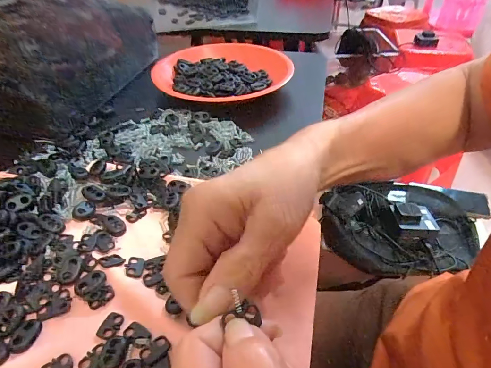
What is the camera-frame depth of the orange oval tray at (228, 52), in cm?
47.1
